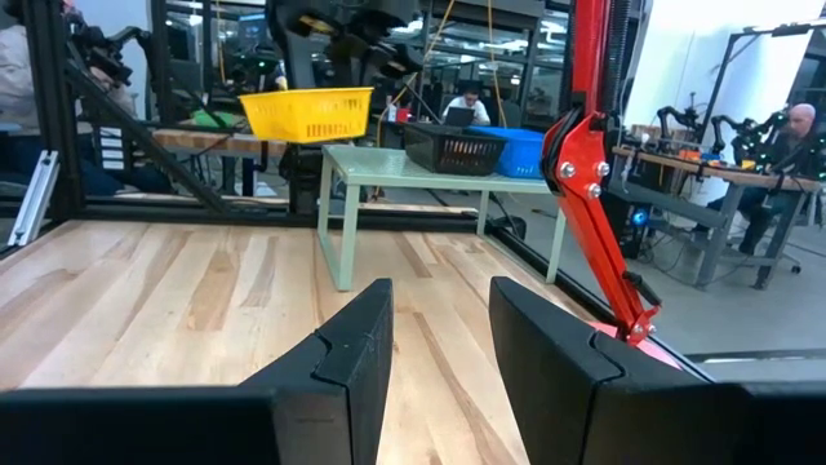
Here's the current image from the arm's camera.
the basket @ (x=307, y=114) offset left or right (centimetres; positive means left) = +13.1
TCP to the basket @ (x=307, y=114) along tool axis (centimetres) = 40.4
